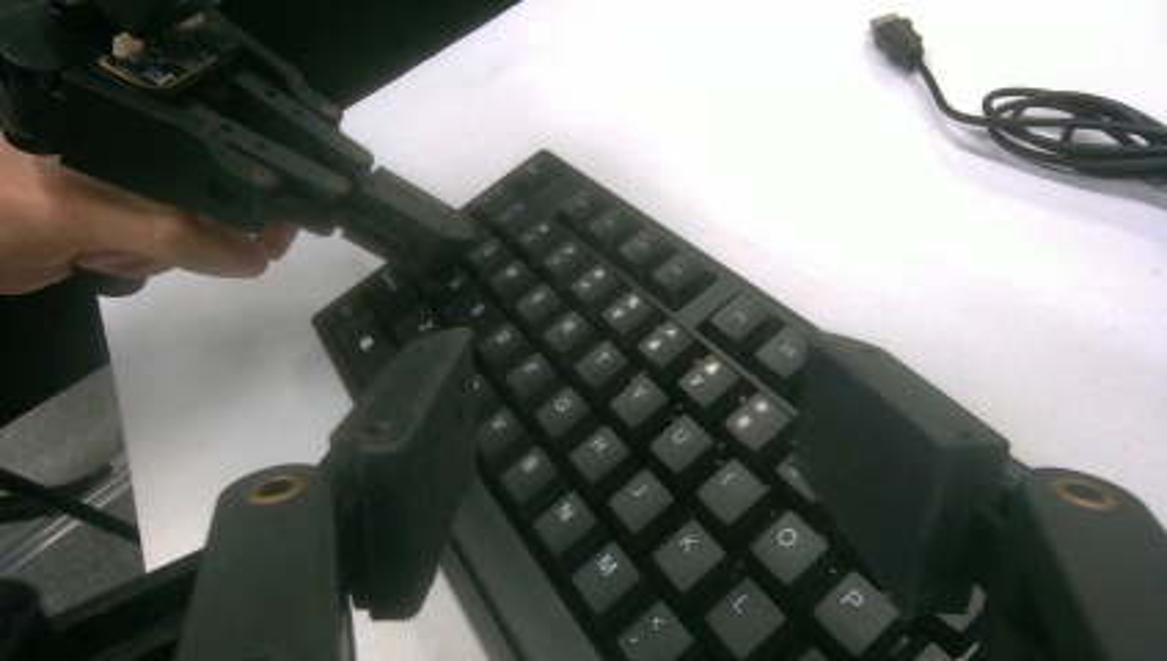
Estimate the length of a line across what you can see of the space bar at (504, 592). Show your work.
Real size ≈ 2.4 cm
Edge pixels: (470, 615), (541, 568)
Size in pixels = sqrt((541 - 470)^2 + (615 - 568)^2) = 85 px
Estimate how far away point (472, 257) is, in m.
0.237
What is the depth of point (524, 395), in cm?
19.0
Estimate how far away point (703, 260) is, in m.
0.206
